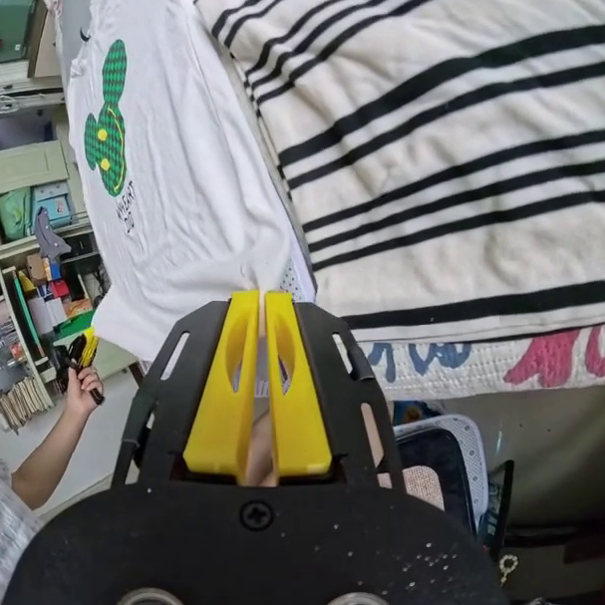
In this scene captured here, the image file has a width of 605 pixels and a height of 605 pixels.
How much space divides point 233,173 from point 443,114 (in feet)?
0.846

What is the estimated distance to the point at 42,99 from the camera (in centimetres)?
131.6

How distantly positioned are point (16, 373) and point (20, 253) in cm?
124.6

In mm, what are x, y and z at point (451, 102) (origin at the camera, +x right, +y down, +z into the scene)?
(130, -162, 182)

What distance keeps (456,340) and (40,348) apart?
10.723 feet

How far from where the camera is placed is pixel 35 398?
5.961 ft

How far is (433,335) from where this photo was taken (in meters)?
0.270

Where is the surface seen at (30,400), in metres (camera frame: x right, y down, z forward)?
(-2.642, 0.992, 1.773)

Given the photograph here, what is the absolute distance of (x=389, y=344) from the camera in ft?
0.996

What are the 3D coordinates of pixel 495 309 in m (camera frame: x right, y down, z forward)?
(0.181, 0.006, 0.229)

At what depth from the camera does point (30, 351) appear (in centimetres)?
187.2

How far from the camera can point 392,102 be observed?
0.209 metres

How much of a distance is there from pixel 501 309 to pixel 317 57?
29.6cm

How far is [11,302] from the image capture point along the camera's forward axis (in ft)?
5.658

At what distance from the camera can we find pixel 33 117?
6.054ft

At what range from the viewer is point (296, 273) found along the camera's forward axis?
0.339 metres

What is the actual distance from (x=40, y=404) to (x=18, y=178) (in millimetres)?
2404
